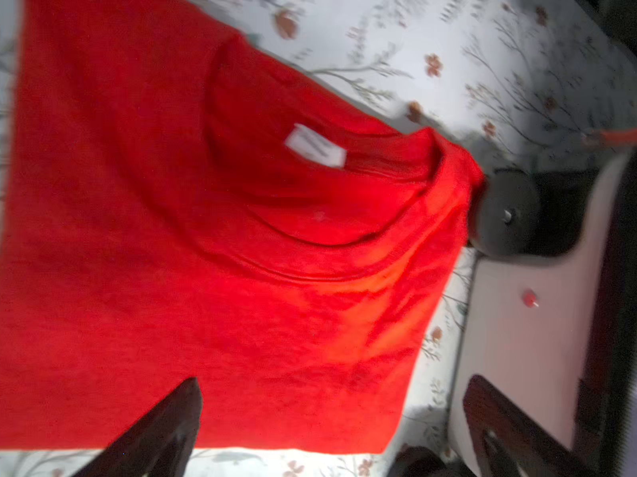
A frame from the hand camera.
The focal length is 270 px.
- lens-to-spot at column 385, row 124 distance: 180 mm
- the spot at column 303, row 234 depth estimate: 160 mm
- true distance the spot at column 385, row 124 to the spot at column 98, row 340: 198 mm
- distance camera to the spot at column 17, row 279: 126 mm
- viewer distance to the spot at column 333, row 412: 176 mm
